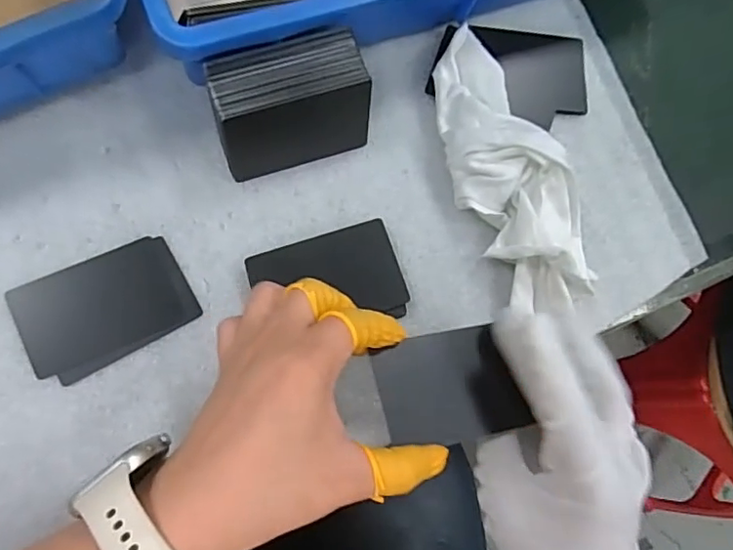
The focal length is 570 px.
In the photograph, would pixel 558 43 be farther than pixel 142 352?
Yes

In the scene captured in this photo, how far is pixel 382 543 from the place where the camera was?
41.6cm

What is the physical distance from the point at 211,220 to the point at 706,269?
32.3 cm

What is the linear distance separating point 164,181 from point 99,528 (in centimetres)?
20.0

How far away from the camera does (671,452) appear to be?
3.687ft

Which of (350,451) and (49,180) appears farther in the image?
(49,180)

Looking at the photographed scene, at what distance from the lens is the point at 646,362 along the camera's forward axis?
789 millimetres

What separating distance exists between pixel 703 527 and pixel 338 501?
1.120 metres

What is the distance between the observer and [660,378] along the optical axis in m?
0.761

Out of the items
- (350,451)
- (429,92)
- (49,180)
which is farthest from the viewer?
(429,92)

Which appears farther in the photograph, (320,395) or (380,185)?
(380,185)

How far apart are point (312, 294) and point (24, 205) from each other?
0.184 meters

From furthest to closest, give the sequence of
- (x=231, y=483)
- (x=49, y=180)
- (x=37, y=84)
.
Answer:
(x=49, y=180), (x=37, y=84), (x=231, y=483)

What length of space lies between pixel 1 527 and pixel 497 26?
1.369ft

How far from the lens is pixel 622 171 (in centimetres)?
38.8

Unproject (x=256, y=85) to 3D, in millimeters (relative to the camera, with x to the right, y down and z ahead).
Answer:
(-59, -100, 301)

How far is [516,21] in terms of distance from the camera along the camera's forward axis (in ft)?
1.282

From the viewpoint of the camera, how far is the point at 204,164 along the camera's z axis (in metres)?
0.338

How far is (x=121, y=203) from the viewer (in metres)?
0.324

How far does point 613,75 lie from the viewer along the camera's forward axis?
40.2cm

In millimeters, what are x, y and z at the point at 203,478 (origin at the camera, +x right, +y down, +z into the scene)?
(-62, 78, 210)

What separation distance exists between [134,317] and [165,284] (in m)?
0.025

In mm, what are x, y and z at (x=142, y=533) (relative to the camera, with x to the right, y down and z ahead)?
(-83, 96, 201)
